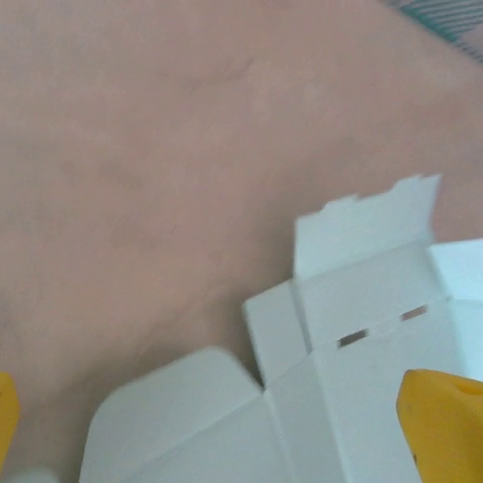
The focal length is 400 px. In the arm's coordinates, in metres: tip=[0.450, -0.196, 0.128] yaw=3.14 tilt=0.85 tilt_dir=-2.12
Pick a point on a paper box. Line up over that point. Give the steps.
Paper box: pixel (380, 302)
Going straight down, the gripper lands at: (88, 367)
Gap right in the picture ≈ 0.159 m
Gap up in the picture ≈ 0.032 m
Picture right, in the arm's axes = (cos(yaw), sin(yaw)) = (cos(3.14), sin(3.14)) = (-1.000, 0.002)
Picture up, in the arm's axes = (-sin(yaw), cos(yaw)) = (-0.002, -1.000)
Move = gap right · picture right + gap up · picture up = 0.159 · (-1.000, 0.002) + 0.032 · (-0.002, -1.000) = (-0.159, -0.032) m
Target = tip + move = (0.450, -0.196) + (-0.159, -0.032) = (0.291, -0.228) m
Distance to move = √((-0.159)² + (-0.032)²) = 0.162 m
Lined up to begin with (within 0.02 m)? 0.162 ≥ 0.02, so no
